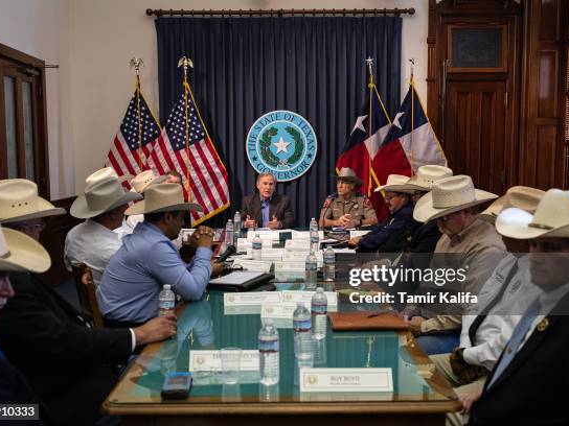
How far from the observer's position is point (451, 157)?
7.04 m

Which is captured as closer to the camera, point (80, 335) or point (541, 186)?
point (80, 335)

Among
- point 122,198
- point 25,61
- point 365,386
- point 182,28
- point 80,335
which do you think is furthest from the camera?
point 182,28

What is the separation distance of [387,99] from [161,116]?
2.43 meters

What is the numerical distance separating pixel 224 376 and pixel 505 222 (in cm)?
96

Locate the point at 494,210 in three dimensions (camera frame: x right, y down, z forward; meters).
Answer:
(0.97, -0.01, 2.99)

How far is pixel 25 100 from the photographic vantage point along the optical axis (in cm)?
606

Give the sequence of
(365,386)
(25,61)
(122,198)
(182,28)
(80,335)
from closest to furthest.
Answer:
(365,386), (80,335), (122,198), (25,61), (182,28)

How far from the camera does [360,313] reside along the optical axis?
252cm

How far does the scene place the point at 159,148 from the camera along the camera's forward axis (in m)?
6.70

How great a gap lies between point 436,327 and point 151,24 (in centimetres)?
522

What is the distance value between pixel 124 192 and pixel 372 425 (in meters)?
2.14

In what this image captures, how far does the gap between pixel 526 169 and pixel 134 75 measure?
4250mm

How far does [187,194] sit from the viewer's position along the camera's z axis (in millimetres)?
6648

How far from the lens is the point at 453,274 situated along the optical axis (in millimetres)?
3079

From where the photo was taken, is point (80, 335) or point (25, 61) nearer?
point (80, 335)

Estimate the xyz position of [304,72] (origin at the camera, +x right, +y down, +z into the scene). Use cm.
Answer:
(22, -151, 692)

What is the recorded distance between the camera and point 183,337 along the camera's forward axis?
2.27 m

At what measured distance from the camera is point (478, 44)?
22.5ft

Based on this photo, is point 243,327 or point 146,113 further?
point 146,113

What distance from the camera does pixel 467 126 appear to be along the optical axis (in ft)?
23.0

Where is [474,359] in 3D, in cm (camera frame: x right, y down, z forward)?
(70, 54, 239)

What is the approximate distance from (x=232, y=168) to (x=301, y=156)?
77cm
